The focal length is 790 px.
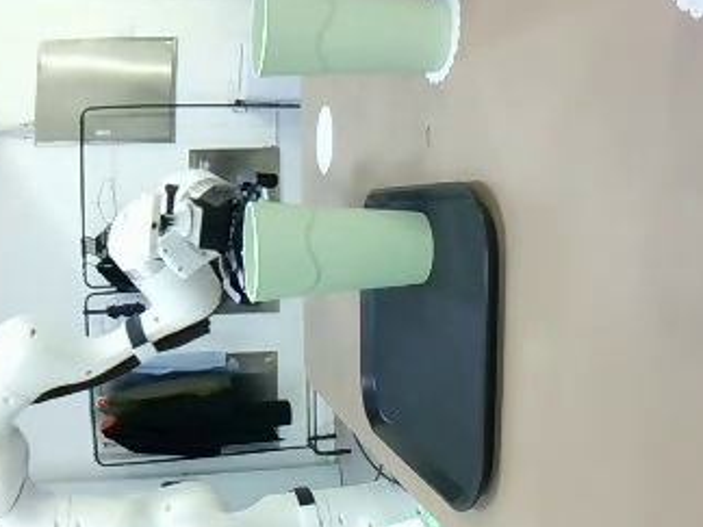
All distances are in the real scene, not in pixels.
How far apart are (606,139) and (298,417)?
4255 millimetres

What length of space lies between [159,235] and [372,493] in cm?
48.7

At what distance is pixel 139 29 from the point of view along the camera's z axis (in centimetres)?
431.9

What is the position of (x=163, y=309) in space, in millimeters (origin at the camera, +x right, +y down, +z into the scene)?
(-254, 58, 1042)

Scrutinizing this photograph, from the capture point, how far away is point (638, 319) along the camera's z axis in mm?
398

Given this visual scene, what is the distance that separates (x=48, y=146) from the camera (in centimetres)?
422.8

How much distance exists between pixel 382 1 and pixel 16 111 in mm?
4094

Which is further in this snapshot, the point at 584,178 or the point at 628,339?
the point at 584,178

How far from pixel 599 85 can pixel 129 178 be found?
415.7cm

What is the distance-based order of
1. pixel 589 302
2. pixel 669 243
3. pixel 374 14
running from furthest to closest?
1. pixel 374 14
2. pixel 589 302
3. pixel 669 243

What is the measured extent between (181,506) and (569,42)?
2.770 feet

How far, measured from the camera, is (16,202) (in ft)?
13.766

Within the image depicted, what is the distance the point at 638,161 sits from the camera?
39.8cm

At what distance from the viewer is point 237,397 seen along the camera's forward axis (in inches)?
173.81

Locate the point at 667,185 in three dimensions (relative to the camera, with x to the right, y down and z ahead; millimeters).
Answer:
(157, -42, 373)

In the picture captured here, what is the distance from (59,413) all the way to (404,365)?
4.024 m

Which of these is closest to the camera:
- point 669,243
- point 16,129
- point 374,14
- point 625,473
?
point 669,243

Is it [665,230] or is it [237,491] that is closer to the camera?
[665,230]

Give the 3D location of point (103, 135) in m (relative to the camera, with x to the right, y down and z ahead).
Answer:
(-1.402, -0.746, 4.283)

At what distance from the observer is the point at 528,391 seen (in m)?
0.524

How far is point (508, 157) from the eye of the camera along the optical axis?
1.801ft

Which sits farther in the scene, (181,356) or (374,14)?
(181,356)

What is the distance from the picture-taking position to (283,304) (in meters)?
4.511
